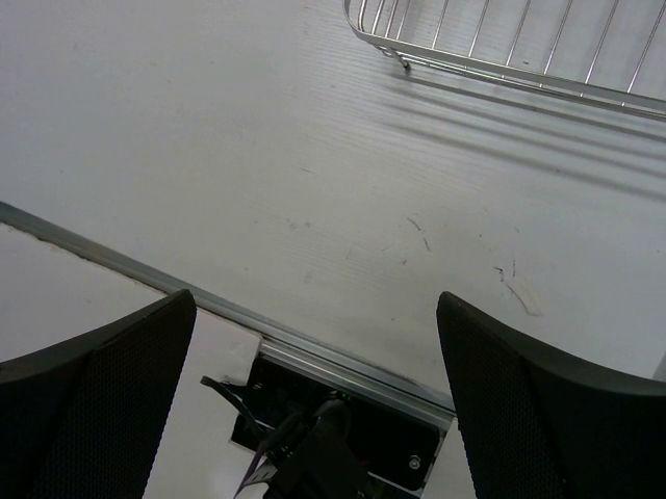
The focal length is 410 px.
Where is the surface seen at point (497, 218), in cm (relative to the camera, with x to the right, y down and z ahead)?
(14.4, -3.2, 35.5)

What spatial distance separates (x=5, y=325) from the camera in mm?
512

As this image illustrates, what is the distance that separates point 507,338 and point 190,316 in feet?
0.343

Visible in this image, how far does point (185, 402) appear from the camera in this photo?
0.457 metres

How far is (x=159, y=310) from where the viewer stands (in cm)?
12.0

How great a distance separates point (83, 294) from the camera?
1.559ft

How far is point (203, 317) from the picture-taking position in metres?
0.436

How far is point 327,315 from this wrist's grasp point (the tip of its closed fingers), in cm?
26.0

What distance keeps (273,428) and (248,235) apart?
0.672ft

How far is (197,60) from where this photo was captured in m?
0.410

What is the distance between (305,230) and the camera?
15.82 inches

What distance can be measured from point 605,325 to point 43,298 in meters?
0.604

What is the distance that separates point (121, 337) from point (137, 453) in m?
0.033

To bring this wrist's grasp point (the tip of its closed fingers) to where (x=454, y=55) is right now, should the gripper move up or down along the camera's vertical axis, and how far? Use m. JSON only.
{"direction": "up", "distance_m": 0.139}

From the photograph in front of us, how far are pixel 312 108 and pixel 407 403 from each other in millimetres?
299

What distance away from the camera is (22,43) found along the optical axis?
46.1 centimetres

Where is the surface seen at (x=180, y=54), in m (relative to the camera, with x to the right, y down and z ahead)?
(-0.156, -0.206, 0.414)

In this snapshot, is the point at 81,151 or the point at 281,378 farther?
the point at 81,151

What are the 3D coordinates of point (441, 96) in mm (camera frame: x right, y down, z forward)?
(95, -140, 355)

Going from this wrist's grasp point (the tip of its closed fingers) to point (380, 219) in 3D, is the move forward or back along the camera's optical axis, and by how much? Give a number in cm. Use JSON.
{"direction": "forward", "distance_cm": 23.2}

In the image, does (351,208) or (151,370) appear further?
(351,208)

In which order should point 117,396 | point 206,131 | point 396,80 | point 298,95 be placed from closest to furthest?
point 117,396 → point 396,80 → point 298,95 → point 206,131

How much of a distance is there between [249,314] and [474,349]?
344mm

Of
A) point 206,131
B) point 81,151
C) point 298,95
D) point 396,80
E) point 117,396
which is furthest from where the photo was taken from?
point 81,151

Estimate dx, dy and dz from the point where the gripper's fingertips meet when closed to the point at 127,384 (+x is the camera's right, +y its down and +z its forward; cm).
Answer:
(-4.5, 1.5, -4.9)

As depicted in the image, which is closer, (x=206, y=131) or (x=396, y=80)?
(x=396, y=80)

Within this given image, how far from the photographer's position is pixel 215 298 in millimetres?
437
